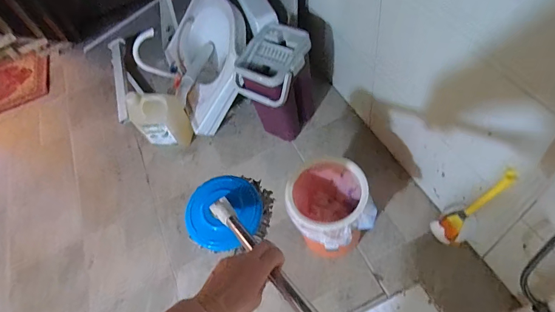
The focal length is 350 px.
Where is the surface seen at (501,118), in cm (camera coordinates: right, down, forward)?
(47.0, -7.8, 74.1)

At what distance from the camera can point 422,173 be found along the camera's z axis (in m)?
1.150

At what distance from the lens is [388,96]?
113.7cm

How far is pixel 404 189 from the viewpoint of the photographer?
1.214m

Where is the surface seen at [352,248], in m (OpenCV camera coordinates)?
(0.245, 0.302, 1.153)

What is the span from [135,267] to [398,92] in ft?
3.543

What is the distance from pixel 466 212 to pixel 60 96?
1.895 meters

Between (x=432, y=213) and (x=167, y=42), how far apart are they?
1426mm

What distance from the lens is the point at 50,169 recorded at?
153.3 centimetres

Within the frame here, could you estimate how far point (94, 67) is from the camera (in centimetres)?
183.6

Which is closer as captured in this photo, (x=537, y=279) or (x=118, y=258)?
(x=537, y=279)

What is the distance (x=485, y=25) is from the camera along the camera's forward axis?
28.08 inches

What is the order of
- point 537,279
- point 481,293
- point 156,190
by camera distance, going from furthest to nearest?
point 156,190
point 481,293
point 537,279

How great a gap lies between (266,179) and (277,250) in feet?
2.868

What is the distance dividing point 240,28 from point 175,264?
89.5 centimetres

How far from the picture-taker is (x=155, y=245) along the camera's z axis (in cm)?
128.6

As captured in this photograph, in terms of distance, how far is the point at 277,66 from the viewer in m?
1.126

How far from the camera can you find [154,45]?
1806 mm

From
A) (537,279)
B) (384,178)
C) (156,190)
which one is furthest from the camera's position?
(156,190)

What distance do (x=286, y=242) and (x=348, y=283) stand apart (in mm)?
233

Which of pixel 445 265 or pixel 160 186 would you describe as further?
pixel 160 186

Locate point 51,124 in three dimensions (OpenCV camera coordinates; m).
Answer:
(-1.094, -0.155, 1.713)
